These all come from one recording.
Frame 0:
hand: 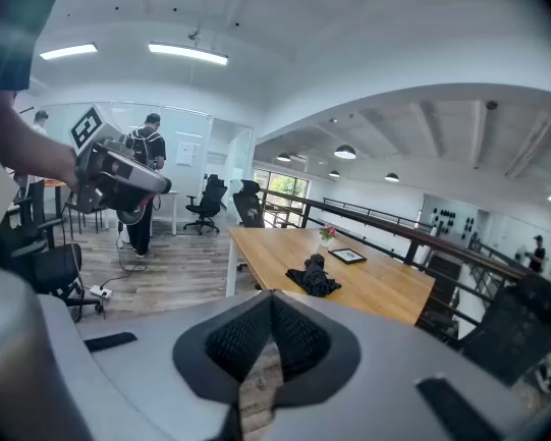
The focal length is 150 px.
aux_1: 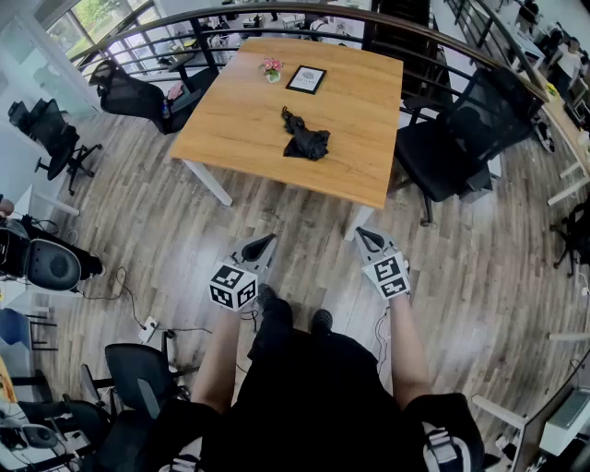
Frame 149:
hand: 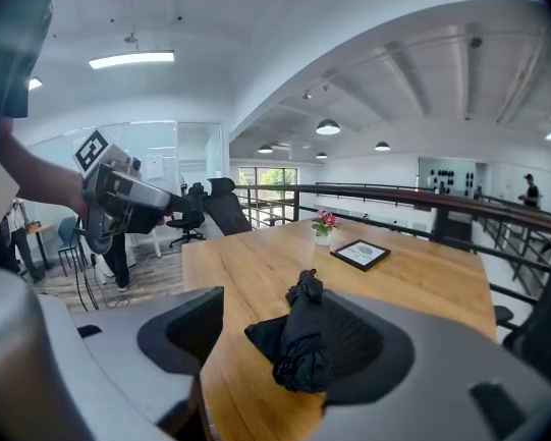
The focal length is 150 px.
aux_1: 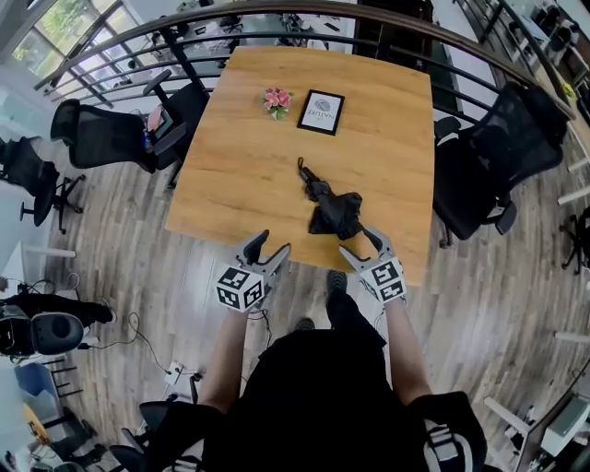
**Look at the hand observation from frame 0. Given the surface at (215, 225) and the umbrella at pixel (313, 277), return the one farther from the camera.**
The surface at (215, 225)

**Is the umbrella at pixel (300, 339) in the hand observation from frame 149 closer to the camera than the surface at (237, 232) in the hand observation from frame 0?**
Yep

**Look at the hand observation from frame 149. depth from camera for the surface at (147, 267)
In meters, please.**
Approx. 1.77 m

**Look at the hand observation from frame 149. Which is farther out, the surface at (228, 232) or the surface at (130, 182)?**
The surface at (228, 232)

